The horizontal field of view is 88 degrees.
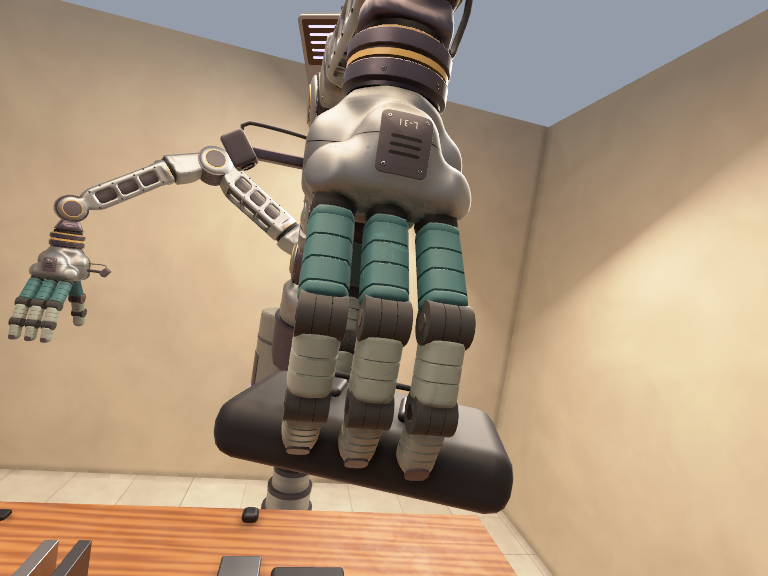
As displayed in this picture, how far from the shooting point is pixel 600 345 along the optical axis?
188.1 cm

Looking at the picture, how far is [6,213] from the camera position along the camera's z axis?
6.667ft

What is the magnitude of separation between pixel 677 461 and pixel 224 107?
8.691 feet

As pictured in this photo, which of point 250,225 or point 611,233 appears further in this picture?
point 250,225

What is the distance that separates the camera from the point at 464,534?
3.022ft

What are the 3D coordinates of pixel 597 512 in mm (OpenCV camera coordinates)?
(943, 992, 1756)

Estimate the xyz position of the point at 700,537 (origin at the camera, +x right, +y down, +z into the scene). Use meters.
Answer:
(1.058, 0.834, 1.329)

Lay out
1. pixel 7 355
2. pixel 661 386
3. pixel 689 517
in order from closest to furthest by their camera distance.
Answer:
pixel 689 517 → pixel 661 386 → pixel 7 355

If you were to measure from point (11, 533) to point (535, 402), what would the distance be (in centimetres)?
222.5

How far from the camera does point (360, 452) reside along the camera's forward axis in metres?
0.248

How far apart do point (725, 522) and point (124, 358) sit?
270.5 cm

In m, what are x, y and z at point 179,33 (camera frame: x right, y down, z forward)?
(-1.096, -1.364, 2.129)

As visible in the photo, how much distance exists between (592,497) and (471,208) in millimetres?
1671

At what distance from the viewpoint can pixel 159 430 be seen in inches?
88.70

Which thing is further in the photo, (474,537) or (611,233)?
(611,233)

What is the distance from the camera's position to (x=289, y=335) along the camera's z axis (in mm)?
1117

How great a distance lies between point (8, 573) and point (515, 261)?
2.541 metres

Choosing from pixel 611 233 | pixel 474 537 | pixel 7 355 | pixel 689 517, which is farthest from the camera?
pixel 7 355

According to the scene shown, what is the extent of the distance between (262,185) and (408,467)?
88.71 inches

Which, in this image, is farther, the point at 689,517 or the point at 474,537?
the point at 689,517

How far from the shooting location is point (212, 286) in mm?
2254

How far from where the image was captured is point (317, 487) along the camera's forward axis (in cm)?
240.4

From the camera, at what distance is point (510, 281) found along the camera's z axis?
2617 mm
